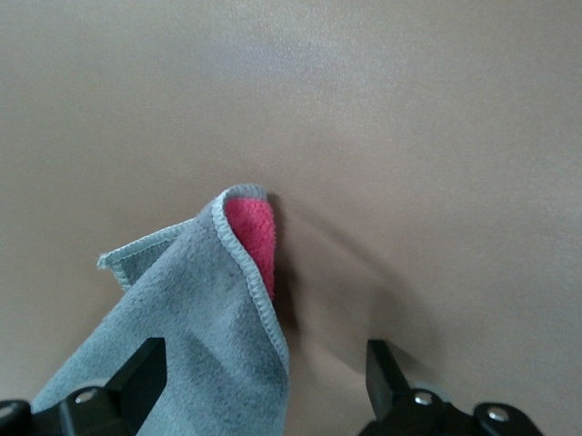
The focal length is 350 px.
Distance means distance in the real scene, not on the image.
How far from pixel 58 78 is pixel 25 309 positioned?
0.433 ft

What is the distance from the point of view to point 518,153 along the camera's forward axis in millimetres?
120

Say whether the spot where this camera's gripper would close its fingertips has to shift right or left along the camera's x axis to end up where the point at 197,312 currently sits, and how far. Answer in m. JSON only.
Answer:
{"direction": "left", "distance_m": 0.029}

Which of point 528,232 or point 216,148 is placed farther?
point 216,148

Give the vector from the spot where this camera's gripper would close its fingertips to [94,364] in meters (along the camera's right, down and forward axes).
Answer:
(-0.086, 0.011, 0.006)

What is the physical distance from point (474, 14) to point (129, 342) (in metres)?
0.190

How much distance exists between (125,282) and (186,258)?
2.19 inches

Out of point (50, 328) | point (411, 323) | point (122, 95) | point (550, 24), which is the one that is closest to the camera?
point (550, 24)

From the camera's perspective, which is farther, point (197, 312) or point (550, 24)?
point (197, 312)

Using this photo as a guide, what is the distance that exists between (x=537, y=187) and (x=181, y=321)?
14.6 cm

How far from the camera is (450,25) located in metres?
0.120

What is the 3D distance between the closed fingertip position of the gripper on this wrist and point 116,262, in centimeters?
8.3

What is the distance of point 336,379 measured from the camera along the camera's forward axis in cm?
15.2

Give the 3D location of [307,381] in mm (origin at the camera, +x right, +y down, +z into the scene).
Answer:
(6, 72, 157)

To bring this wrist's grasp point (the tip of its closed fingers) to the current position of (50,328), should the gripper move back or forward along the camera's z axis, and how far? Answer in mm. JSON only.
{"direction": "forward", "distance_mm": 36}

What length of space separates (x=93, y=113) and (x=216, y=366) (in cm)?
13.1

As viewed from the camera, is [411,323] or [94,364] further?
[94,364]

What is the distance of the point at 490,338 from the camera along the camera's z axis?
5.20 inches

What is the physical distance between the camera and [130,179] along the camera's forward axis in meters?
0.167

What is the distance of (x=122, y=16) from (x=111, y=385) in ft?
0.494

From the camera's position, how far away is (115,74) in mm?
160

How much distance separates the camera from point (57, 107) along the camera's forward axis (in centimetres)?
17.2

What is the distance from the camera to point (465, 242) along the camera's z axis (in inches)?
5.09

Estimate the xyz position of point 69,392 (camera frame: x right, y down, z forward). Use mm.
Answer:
(-114, 88, 177)

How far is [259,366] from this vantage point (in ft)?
0.452

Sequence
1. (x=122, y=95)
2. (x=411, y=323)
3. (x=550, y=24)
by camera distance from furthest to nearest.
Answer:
(x=122, y=95), (x=411, y=323), (x=550, y=24)

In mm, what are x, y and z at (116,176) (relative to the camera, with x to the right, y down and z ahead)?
(-85, -21, 169)
